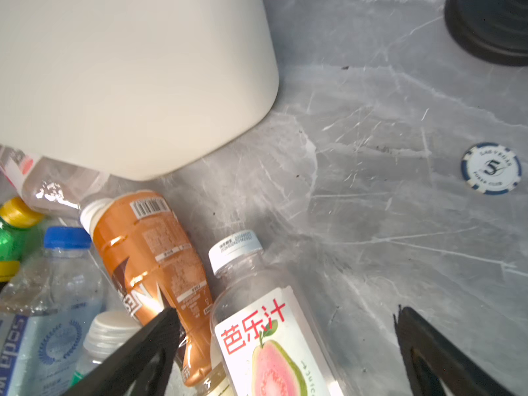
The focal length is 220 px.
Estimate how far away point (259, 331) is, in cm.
14.0
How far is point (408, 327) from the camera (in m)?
0.09
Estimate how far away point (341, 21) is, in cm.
23.6
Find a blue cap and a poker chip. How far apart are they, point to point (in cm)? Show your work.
Blue cap: at (69, 238), depth: about 19.9 cm
Poker chip: at (491, 165), depth: about 17.6 cm
Gap across the image: about 36.2 cm
Depth gap = 19.9 - 17.6 = 2.3 cm
Distance = sqrt(gap across the image^2 + depth gap^2) = sqrt(36.2^2 + 2.3^2) = 36.3 cm
